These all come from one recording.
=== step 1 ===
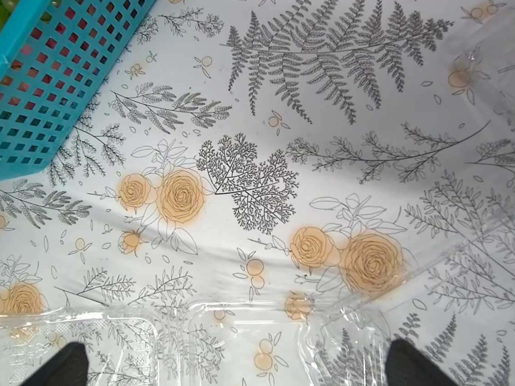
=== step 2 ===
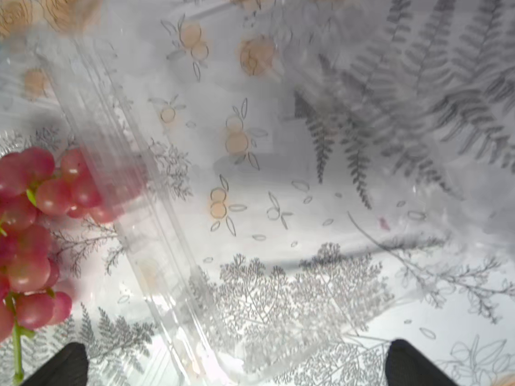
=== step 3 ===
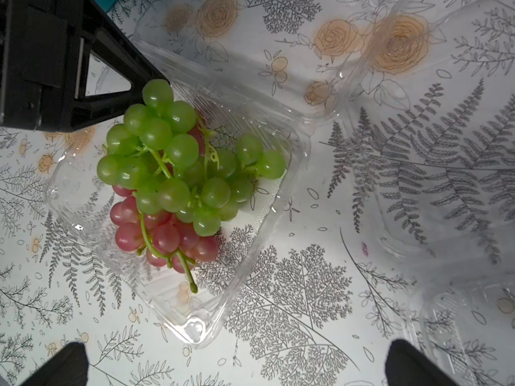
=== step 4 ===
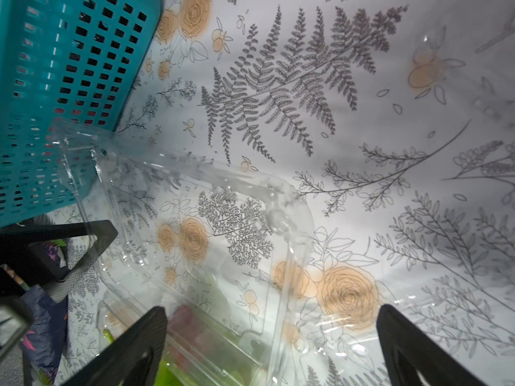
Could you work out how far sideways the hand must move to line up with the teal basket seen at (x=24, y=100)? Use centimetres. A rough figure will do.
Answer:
Roughly 21 centimeters to the left.
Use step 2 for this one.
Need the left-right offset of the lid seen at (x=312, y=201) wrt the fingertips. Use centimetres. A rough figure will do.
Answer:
I'd say 4 centimeters to the right.
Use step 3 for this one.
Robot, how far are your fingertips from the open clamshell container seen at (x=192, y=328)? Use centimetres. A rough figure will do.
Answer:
Around 15 centimeters to the open clamshell container seen at (x=192, y=328).
